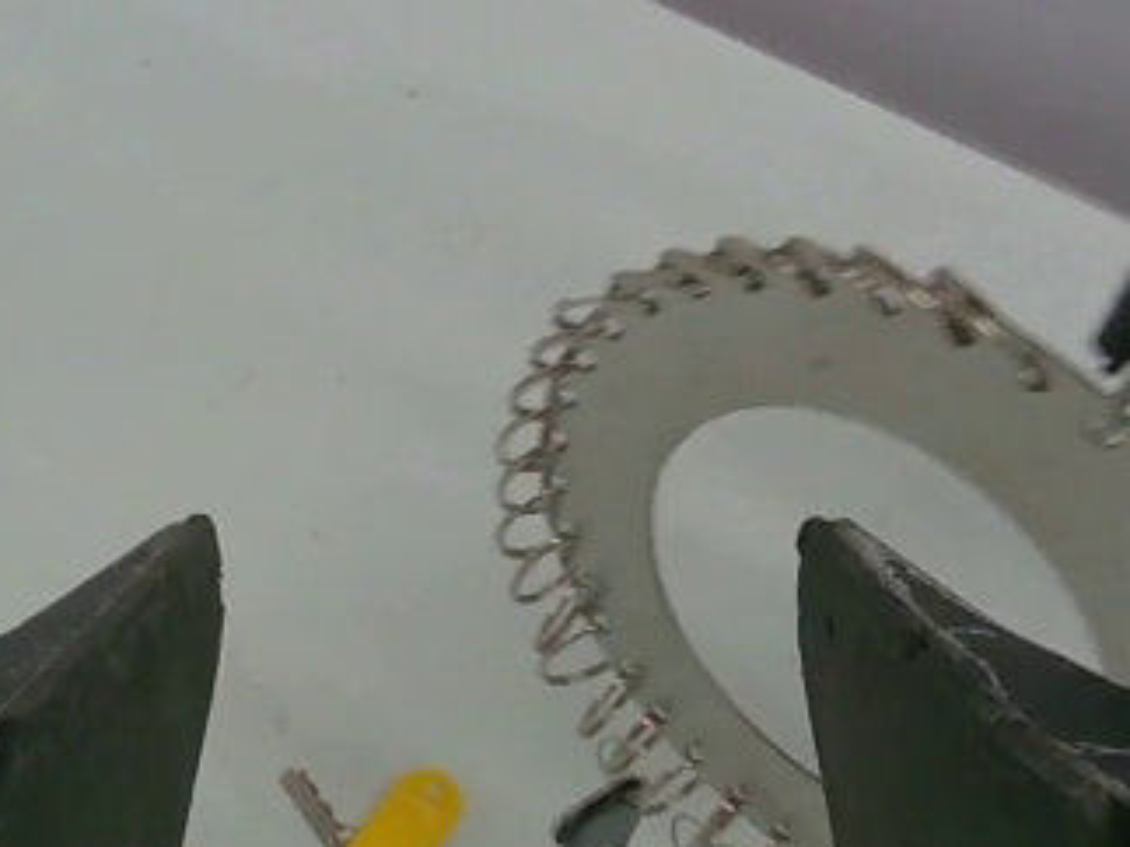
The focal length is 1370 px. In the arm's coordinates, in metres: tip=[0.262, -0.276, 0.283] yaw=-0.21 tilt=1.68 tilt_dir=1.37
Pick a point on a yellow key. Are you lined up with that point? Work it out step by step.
Yellow key: at (386, 838)
Going straight down, the gripper lands: below the image
Offset right in the image ≈ -0.010 m
Offset up in the image ≈ 0.109 m
Image right, in the arm's axes = (cos(yaw), sin(yaw)) = (cos(-0.21), sin(-0.21)) = (0.978, -0.208)
Image up, in the arm's axes = (-sin(yaw), cos(yaw)) = (0.208, 0.978)
Move = offset right × image right + offset up × image up = -0.010 × (0.978, -0.208) + 0.109 × (0.208, 0.978) = (0.013, 0.109) m
New position = tip + move = (0.262, -0.276) + (0.013, 0.109) = (0.275, -0.167) m
Distance to move = √(0.013² + 0.109²) = 0.110 m
Lined up (within 0.02 m)? 0.110 ≥ 0.02, so no
